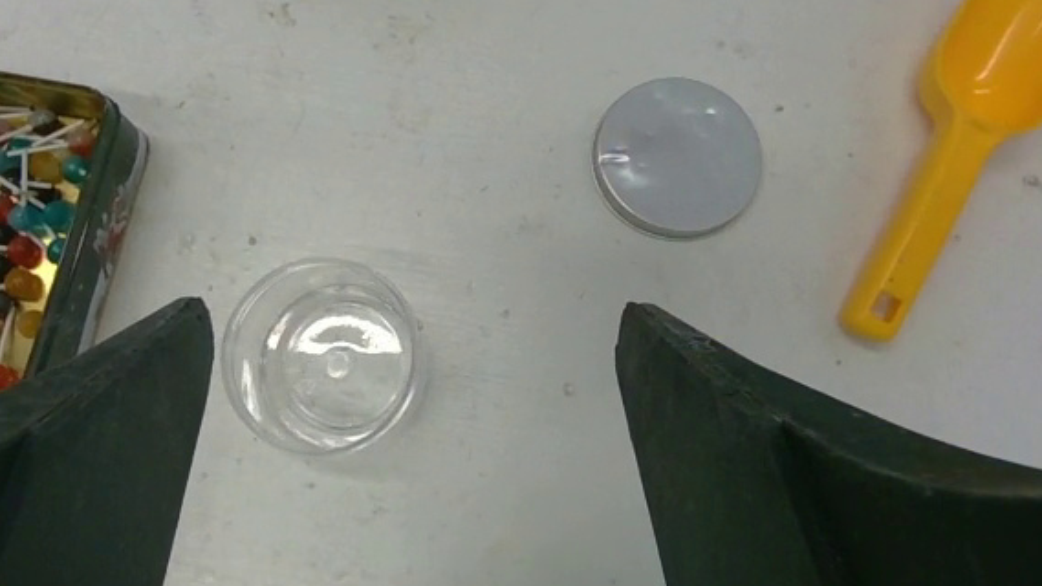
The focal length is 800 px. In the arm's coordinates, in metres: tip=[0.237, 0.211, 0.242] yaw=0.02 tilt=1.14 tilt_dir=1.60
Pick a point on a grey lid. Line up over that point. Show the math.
Grey lid: pixel (676, 143)
Where the gripper would land: (435, 390)
Error right in the image: about 0.122 m
Error up in the image: about 0.121 m
Image right, in the arm's axes = (cos(yaw), sin(yaw)) = (cos(0.02), sin(0.02)) = (1.000, 0.020)
Image up, in the arm's axes = (-sin(yaw), cos(yaw)) = (-0.020, 1.000)
Move = error right * image right + error up * image up = 0.122 * (1.000, 0.020) + 0.121 * (-0.020, 1.000) = (0.120, 0.123) m
Target = tip + move = (0.237, 0.211) + (0.120, 0.123) = (0.357, 0.334) m
Length of the move = sqrt(0.120^2 + 0.123^2) = 0.172 m
Lined up to begin with (within 0.02 m)? 0.172 >= 0.02, so no
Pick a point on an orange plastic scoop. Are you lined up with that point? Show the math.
Orange plastic scoop: pixel (1011, 48)
Where the gripper would land: (435, 390)
Error right in the image: about 0.273 m
Error up in the image: about 0.153 m
Image right, in the arm's axes = (cos(yaw), sin(yaw)) = (cos(0.02), sin(0.02)) = (1.000, 0.020)
Image up, in the arm's axes = (-sin(yaw), cos(yaw)) = (-0.020, 1.000)
Move = error right * image right + error up * image up = 0.273 * (1.000, 0.020) + 0.153 * (-0.020, 1.000) = (0.270, 0.158) m
Target = tip + move = (0.237, 0.211) + (0.270, 0.158) = (0.507, 0.369) m
Length of the move = sqrt(0.270^2 + 0.158^2) = 0.313 m
Lined up (within 0.02 m)? 0.313 >= 0.02, so no
